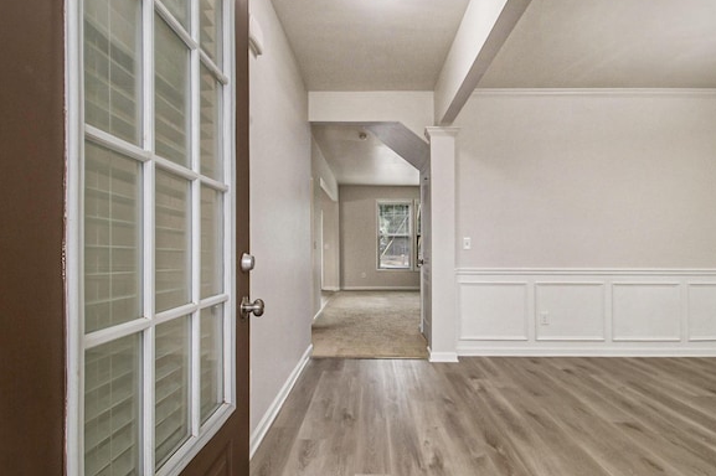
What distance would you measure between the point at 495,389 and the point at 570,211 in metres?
1.90

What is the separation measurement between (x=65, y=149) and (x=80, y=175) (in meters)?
0.04

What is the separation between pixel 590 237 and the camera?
3714 millimetres

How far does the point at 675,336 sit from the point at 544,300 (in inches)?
49.6

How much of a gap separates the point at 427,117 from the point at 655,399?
281 cm

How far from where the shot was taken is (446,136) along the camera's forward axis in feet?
11.6

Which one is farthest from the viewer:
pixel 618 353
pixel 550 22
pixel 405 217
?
pixel 405 217

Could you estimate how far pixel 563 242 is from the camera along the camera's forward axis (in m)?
3.72

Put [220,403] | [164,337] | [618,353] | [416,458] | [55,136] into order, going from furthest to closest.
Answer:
[618,353]
[416,458]
[220,403]
[164,337]
[55,136]

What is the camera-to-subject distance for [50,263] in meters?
0.49

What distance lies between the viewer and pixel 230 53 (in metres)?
1.04

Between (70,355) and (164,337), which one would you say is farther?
(164,337)

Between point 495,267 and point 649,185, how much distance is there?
1.62 m

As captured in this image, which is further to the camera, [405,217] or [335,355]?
[405,217]

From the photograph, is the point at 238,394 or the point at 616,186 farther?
the point at 616,186

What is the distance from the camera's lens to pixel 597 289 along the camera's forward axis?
12.2 feet

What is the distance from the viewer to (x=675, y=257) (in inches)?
146

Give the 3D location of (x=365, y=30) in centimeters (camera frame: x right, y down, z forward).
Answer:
(5, -140, 269)

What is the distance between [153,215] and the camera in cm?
76

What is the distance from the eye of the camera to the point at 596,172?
3728 mm

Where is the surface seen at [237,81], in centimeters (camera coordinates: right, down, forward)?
(-33, -43, 108)

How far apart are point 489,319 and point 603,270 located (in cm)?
115

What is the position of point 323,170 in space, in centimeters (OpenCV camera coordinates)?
(-59, -113, 662)
